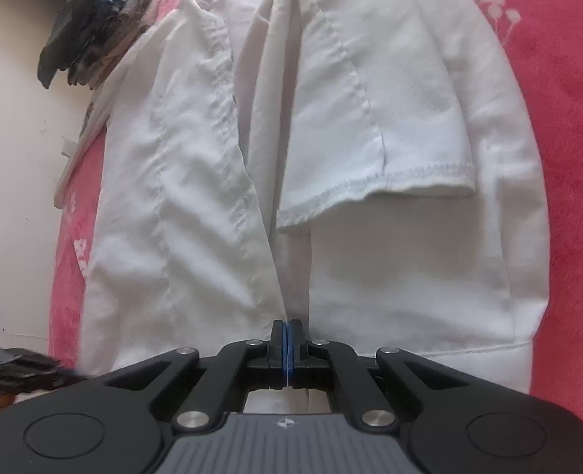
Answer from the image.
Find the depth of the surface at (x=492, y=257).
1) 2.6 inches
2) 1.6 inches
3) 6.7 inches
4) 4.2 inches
4
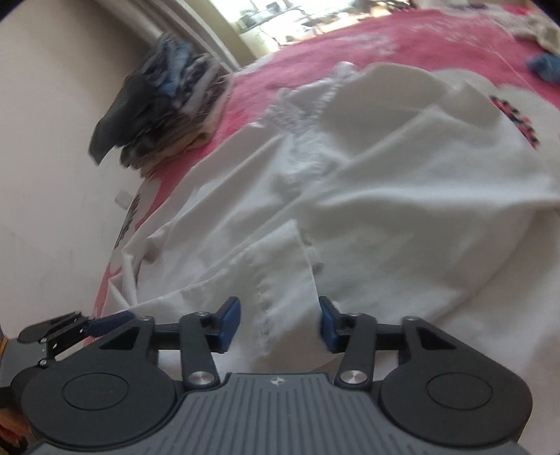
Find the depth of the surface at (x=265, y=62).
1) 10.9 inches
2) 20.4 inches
2
